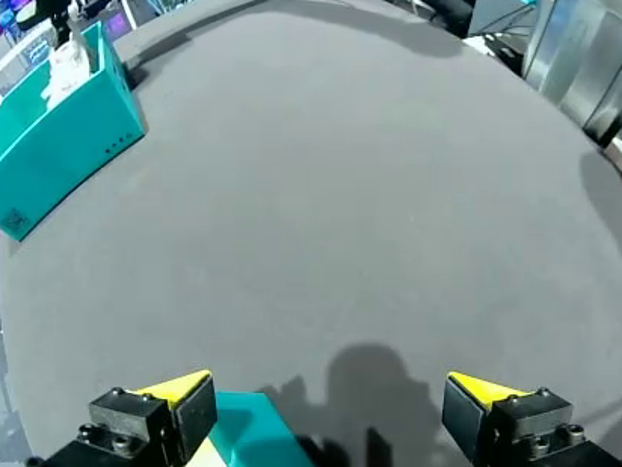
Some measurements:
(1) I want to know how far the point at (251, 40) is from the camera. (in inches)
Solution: It's about 21.5 in away.
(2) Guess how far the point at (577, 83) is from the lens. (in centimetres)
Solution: Somewhere near 51.7 cm.
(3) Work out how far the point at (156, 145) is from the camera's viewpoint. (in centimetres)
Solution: The depth is 42.0 cm.
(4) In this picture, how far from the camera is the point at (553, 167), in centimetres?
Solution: It's 34.5 cm away.
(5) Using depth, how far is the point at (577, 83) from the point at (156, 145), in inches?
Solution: I get 35.8 in.
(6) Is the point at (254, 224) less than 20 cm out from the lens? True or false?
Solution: False.
